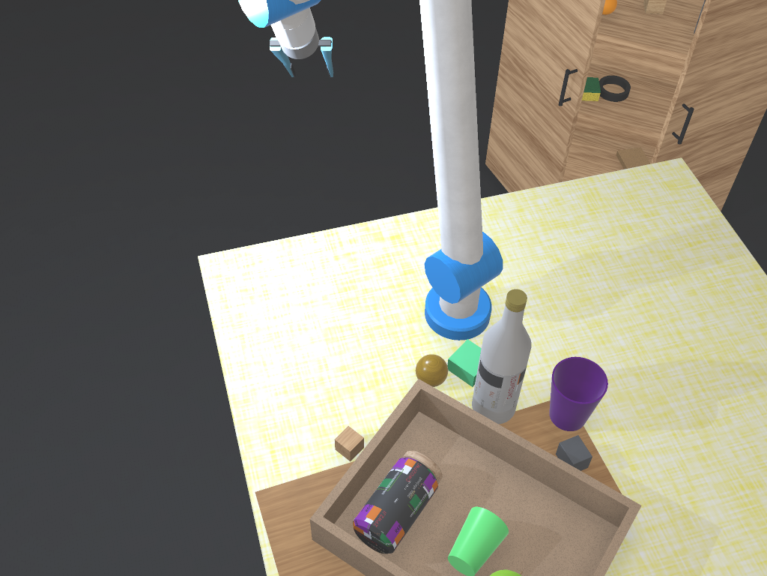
[request] Tell me the distance from the viewpoint to the cup @ (477,541).
a) 133 cm
b) 224 cm
c) 634 cm
d) 377 cm
[reply] a)
[request] Tell me the distance from the viewpoint to the point at (606,565).
a) 60 cm
b) 130 cm
[reply] b)
[request] Tell me the distance from the viewpoint to the point at (549,556).
a) 138 cm
b) 256 cm
[reply] a)
[request] Tell me the distance from the viewpoint to the ball @ (431,370).
a) 153 cm
b) 72 cm
[reply] a)
